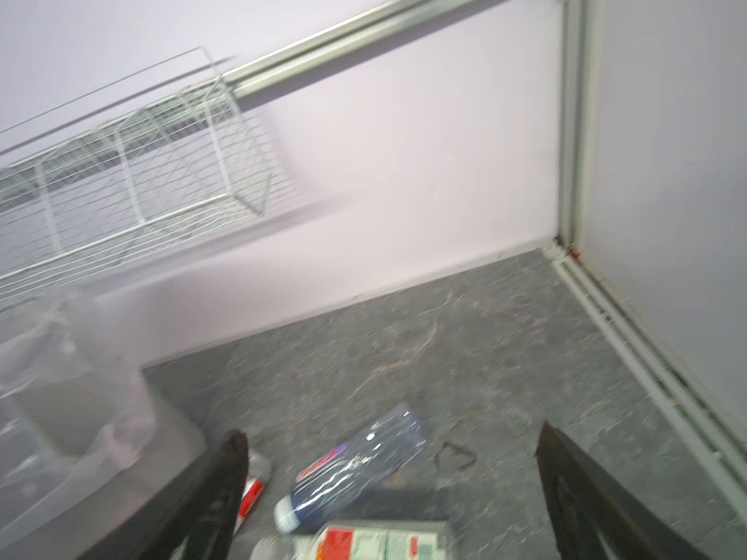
Give me the fingertip distance to the bottle at [363, 460]. (Unit: metres) Number only.
0.308
